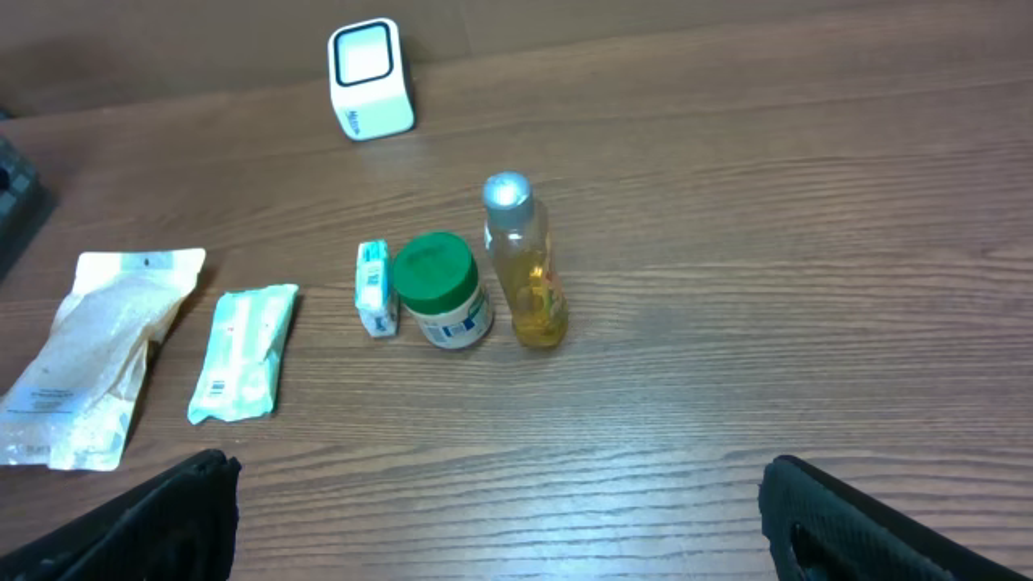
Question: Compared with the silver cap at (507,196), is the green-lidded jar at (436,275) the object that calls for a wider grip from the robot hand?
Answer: yes

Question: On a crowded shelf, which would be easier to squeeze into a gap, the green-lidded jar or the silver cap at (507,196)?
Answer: the silver cap

